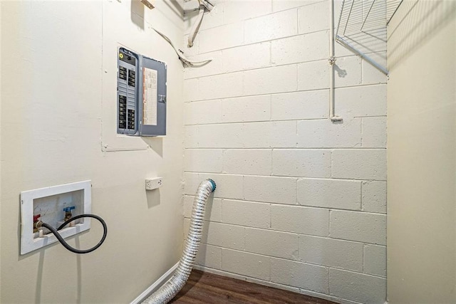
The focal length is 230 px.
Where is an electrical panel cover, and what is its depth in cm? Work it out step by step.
Position in the image: (140, 95)
Opposite edges: (136, 53), (144, 135)
Span in the image = √((144 - 136)² + (135 - 53)²) = 82 px
True span ≈ 47.6 cm
Distance from the camera = focal length × true span / span in the image = 230 × 47.6 / 82 = 133.5 cm
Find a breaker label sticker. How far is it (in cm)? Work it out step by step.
Position in the image: (149, 96)
Opposite edges: (149, 68), (149, 124)
Span in the image = 124 - 68 = 56 px
True span ≈ 33.9 cm
Distance from the camera = focal length × true span / span in the image = 230 × 33.9 / 56 = 139.2 cm
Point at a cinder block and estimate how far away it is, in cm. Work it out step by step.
Position in the image: (330, 194)
Opposite edges: (298, 191), (360, 196)
Span in the image = √((360 - 298)² + (196 - 191)²) = 62 px
True span ≈ 37.8 cm
Distance from the camera = focal length × true span / span in the image = 230 × 37.8 / 62 = 140.2 cm
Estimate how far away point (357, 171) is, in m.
1.35
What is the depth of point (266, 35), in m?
1.53
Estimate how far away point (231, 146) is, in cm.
162.1
